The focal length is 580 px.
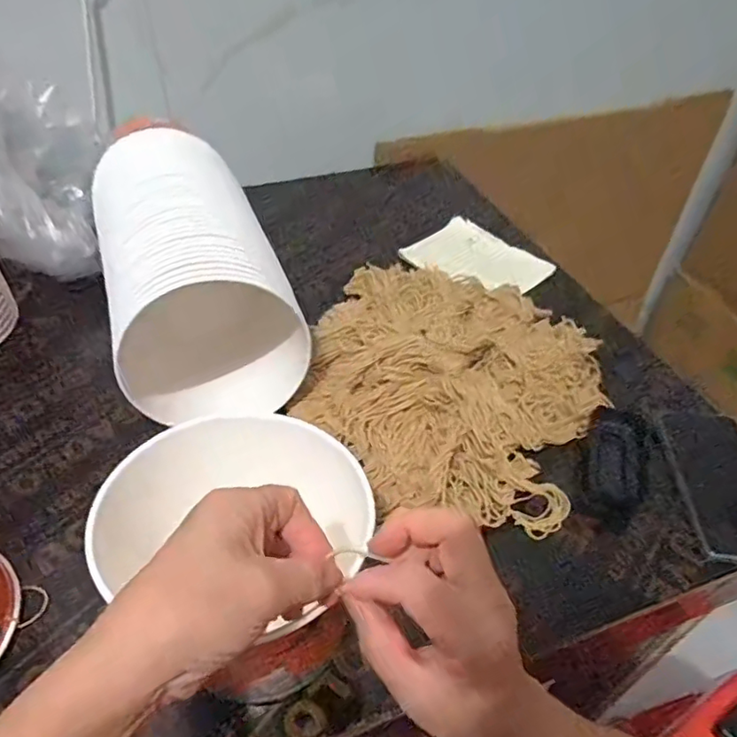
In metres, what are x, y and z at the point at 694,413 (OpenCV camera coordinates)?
(0.314, 0.049, 0.562)

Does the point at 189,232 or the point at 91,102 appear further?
the point at 91,102

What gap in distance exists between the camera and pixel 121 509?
0.321 m

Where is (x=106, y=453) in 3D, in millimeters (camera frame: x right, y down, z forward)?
(-243, 82, 520)

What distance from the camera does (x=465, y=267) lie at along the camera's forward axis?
78.5cm

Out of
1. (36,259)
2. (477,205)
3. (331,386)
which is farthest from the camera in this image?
(477,205)

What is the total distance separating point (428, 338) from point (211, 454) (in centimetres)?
28.3

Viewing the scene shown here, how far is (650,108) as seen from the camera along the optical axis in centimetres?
68.6

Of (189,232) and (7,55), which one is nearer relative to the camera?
(189,232)

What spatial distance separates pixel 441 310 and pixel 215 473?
38.0cm

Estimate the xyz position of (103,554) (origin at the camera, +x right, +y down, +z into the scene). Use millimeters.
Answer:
(-146, 104, 298)

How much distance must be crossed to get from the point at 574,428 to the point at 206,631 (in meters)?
0.429

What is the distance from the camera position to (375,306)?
662 millimetres

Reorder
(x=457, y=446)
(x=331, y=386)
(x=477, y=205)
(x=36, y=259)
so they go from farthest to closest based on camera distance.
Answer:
(x=477, y=205) → (x=36, y=259) → (x=331, y=386) → (x=457, y=446)

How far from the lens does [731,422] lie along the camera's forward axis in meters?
0.544

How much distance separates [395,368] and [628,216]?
43.1 centimetres

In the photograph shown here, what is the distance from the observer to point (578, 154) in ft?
2.574

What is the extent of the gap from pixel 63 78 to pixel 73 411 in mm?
431

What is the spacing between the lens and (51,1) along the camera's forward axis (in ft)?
2.354

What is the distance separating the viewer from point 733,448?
0.529 metres

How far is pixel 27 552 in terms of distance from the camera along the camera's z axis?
434 mm

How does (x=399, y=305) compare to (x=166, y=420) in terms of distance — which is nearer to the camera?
(x=166, y=420)

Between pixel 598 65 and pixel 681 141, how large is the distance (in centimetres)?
13.0
